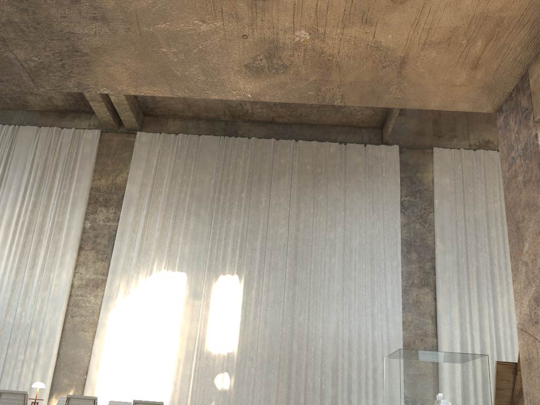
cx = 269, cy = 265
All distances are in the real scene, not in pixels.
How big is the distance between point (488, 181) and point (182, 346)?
946 centimetres

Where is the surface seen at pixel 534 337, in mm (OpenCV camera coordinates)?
(2020, 551, 3540)

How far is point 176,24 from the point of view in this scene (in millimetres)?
3740

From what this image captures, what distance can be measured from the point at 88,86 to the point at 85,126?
34.3 feet

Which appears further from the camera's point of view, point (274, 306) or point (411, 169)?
point (411, 169)

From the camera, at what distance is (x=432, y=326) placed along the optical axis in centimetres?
1185

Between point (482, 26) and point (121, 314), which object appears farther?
point (121, 314)

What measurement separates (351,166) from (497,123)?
29.2 ft

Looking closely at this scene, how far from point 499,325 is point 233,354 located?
669 centimetres

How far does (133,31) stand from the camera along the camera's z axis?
3.84 m

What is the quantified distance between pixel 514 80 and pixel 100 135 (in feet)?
40.6

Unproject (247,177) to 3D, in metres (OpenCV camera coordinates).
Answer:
(-0.65, -2.46, 13.09)

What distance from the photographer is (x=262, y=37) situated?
380cm

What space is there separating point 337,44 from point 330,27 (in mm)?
183

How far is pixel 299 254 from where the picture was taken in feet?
40.5

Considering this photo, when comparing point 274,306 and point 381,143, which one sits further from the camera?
point 381,143

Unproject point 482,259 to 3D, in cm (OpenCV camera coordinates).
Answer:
(560, -16, 1219)

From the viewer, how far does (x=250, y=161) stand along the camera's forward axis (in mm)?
13317

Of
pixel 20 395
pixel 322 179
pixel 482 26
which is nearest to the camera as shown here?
pixel 482 26

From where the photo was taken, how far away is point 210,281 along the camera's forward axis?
12.2 metres

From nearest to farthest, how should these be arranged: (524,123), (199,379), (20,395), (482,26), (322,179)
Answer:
1. (482,26)
2. (524,123)
3. (20,395)
4. (199,379)
5. (322,179)

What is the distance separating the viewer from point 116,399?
11.2 meters

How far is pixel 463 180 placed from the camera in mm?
12950
